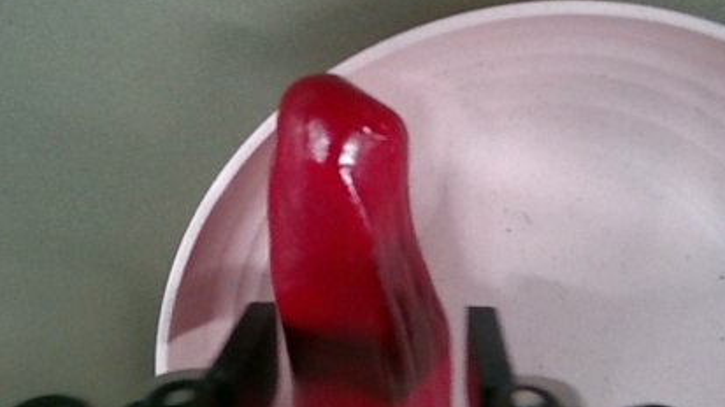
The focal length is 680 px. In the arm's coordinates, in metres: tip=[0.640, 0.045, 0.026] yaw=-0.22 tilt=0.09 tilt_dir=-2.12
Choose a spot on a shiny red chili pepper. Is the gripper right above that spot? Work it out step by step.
Shiny red chili pepper: at (362, 314)
Going straight down, the gripper lands at: (370, 368)
Error right in the picture ≈ 0.001 m
Error up in the picture ≈ 0.026 m
Picture right, in the arm's axes = (cos(yaw), sin(yaw)) = (cos(-0.22), sin(-0.22)) = (0.976, -0.218)
Picture up, in the arm's axes = (-sin(yaw), cos(yaw)) = (0.218, 0.976)
Move = error right × picture right + error up × picture up = 0.001 × (0.976, -0.218) + 0.026 × (0.218, 0.976) = (0.007, 0.025) m
Goal = tip + move = (0.640, 0.045) + (0.007, 0.025) = (0.647, 0.070) m
Length of the move = √(0.007² + 0.025²) = 0.026 m
Lined up (within 0.02 m)? 0.026 ≥ 0.02, so no
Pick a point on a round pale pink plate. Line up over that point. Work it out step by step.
Round pale pink plate: at (694, 230)
Going straight down, the gripper lands at: (370, 368)
Error right in the picture ≈ 0.085 m
Error up in the picture ≈ 0.025 m
Picture right, in the arm's axes = (cos(yaw), sin(yaw)) = (cos(-0.22), sin(-0.22)) = (0.976, -0.218)
Picture up, in the arm's axes = (-sin(yaw), cos(yaw)) = (0.218, 0.976)
Move = error right × picture right + error up × picture up = 0.085 × (0.976, -0.218) + 0.025 × (0.218, 0.976) = (0.088, 0.006) m
Goal = tip + move = (0.640, 0.045) + (0.088, 0.006) = (0.728, 0.051) m
Length of the move = √(0.088² + 0.006²) = 0.088 m
Lined up before moving (within 0.02 m)? 0.088 ≥ 0.02, so no
